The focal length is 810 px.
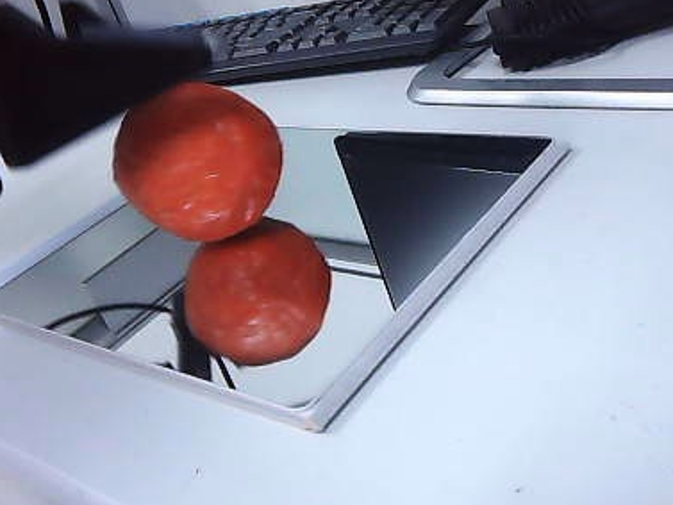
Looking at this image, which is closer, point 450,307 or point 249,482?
point 249,482

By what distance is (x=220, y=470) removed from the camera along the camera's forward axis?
272 millimetres

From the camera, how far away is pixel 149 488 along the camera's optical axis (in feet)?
0.90

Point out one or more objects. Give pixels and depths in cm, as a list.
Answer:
- keyboard (338, 24): 61.9 cm

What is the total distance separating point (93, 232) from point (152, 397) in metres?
0.18

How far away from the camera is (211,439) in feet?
0.94

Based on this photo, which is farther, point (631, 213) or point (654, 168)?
point (654, 168)

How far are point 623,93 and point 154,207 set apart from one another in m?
0.24

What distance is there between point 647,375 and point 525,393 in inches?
1.49

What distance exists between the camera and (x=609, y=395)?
0.800 feet

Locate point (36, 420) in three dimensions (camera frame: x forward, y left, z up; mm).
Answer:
(330, 116, -65)

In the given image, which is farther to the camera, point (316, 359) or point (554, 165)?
point (554, 165)

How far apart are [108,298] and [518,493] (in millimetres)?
241

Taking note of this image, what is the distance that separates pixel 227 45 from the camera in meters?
0.67

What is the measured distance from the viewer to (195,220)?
35.8cm

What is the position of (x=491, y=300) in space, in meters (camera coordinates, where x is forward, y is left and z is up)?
(0.304, -0.059, -0.018)

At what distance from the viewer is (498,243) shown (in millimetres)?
335

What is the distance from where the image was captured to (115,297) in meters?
0.40
